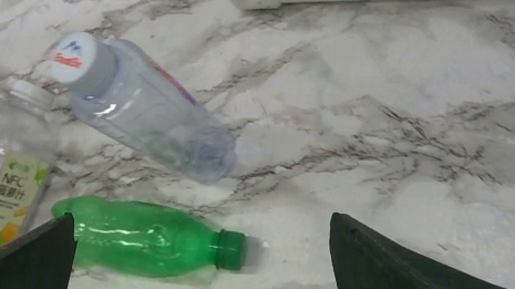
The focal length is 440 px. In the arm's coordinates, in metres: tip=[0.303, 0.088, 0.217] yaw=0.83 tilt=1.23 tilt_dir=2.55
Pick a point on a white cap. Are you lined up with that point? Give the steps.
White cap: pixel (32, 93)
Where the gripper would land if lowered straight down: (318, 275)
Gap right in the image ~ -0.291 m
Gap up in the image ~ 0.207 m
Image right, in the arm's axes = (cos(yaw), sin(yaw)) = (cos(0.83), sin(0.83)) = (0.675, 0.738)
Image up, in the arm's axes = (-sin(yaw), cos(yaw)) = (-0.738, 0.675)
Move = gap right * image right + gap up * image up = -0.291 * (0.675, 0.738) + 0.207 * (-0.738, 0.675) = (-0.349, -0.075) m
Target = tip + move = (0.303, 0.088) + (-0.349, -0.075) = (-0.046, 0.013) m
Length of the move = sqrt((-0.349)**2 + (-0.075)**2) = 0.357 m
Lined up (within 0.02 m)? 0.357 >= 0.02, so no
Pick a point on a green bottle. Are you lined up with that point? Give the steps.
Green bottle: pixel (136, 237)
Where the gripper would land if lowered straight down: (318, 275)
Gap right in the image ~ -0.123 m
Gap up in the image ~ 0.030 m
Image right, in the arm's axes = (cos(yaw), sin(yaw)) = (cos(0.83), sin(0.83)) = (0.675, 0.738)
Image up, in the arm's axes = (-sin(yaw), cos(yaw)) = (-0.738, 0.675)
Move = gap right * image right + gap up * image up = -0.123 * (0.675, 0.738) + 0.030 * (-0.738, 0.675) = (-0.105, -0.071) m
Target = tip + move = (0.303, 0.088) + (-0.105, -0.071) = (0.198, 0.017) m
Length of the move = sqrt((-0.105)**2 + (-0.071)**2) = 0.127 m
Lined up (within 0.02 m)? 0.127 >= 0.02, so no
